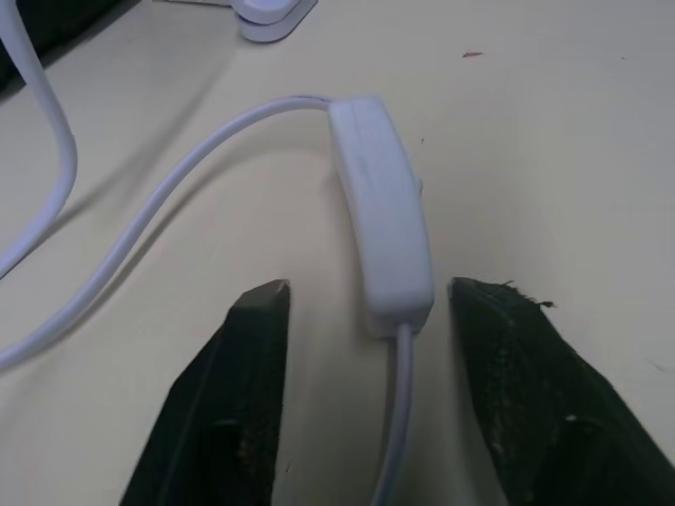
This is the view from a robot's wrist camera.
Which is nearer to us in this shot, the spot at <421, 362> or the spot at <467, 196>?
the spot at <421, 362>

Find the depth of the spot at <524, 187>. (Unit: centimetres) Roughly is fine. Don't use digits.
twelve centimetres

What depth would a depth sensor at the camera report for the small white switch at <382, 226>? (Unit: centimetres) Roughly is fine. Don't use digits.
nine centimetres

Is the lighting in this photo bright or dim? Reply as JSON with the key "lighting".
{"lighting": "dim"}

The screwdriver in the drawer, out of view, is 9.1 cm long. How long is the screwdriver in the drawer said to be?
The screwdriver in the drawer is said to be 9.1 cm long.

What distance separates the spot at <229, 157> from the camera? (Unit: centimetres) Roughly is fine. Don't use digits.
fourteen centimetres

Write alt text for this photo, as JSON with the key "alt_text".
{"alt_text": "Two dark gripper fingers on either side of a white inline box on a white cable, on a pale surface."}

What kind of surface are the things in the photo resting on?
They are resting on a smooth, pale, flat surface with a few small marks on it.

